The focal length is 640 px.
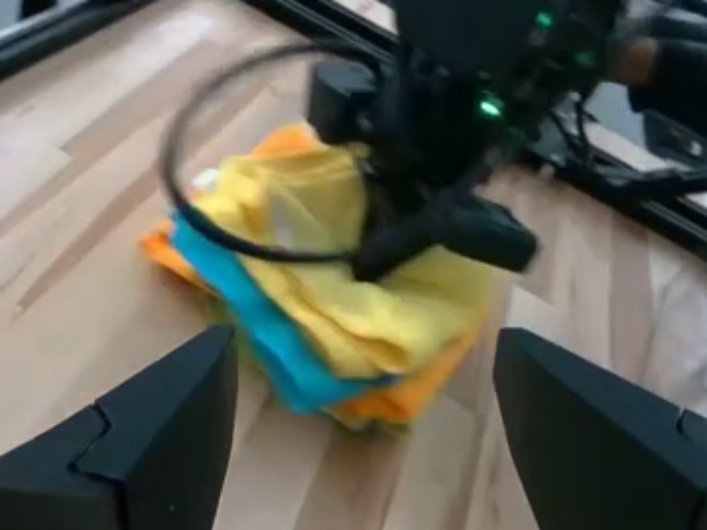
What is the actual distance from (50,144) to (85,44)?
0.446 ft

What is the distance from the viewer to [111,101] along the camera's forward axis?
1.578 feet

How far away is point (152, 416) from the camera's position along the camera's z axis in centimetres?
7.0

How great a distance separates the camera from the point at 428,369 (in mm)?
368

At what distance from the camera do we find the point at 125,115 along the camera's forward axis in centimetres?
47.7

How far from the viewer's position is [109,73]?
1.647 ft

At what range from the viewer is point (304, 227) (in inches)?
13.23

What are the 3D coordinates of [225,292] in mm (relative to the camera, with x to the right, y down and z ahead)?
(-67, 14, 332)

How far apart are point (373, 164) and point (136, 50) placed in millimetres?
315

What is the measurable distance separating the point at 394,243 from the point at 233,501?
151 millimetres

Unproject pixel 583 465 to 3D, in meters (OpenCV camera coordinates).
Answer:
(0.028, 0.024, 0.079)

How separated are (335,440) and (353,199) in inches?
5.37

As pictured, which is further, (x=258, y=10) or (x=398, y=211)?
(x=258, y=10)

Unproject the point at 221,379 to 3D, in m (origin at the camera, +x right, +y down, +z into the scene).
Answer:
(-0.019, 0.016, 0.089)

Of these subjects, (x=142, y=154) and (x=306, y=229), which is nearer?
(x=306, y=229)

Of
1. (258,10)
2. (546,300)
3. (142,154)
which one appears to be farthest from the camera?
(258,10)

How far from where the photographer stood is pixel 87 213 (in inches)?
15.68

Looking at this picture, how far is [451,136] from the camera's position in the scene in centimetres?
29.6

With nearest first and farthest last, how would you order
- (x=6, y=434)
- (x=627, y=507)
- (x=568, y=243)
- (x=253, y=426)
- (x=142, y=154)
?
(x=627, y=507) → (x=6, y=434) → (x=253, y=426) → (x=142, y=154) → (x=568, y=243)

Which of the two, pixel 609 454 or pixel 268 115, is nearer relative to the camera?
pixel 609 454

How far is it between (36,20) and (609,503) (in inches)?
21.28

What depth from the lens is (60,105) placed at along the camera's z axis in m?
0.454

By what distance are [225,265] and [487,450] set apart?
0.201 metres
